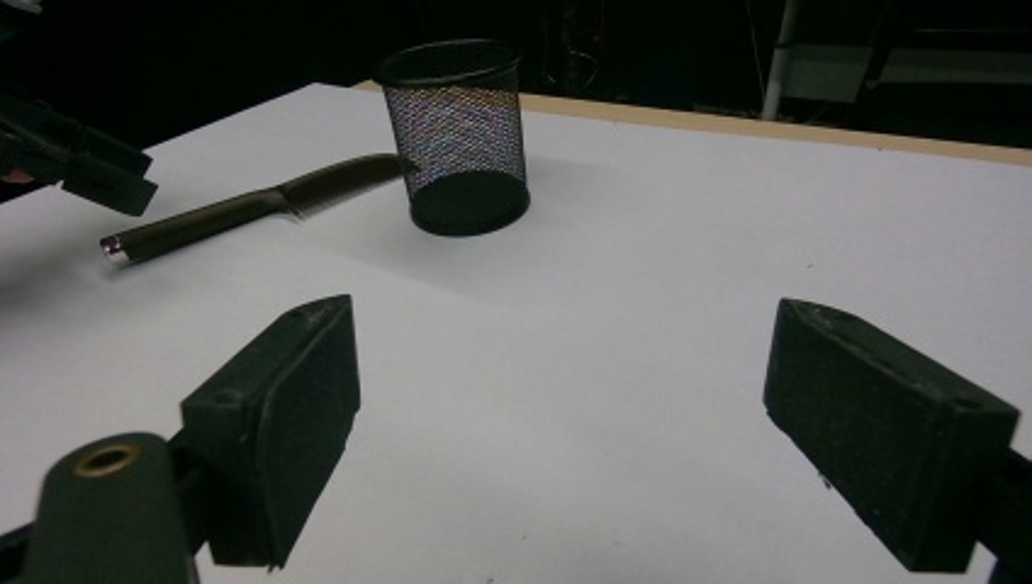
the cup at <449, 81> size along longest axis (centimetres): 12
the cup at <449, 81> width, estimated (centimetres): 7
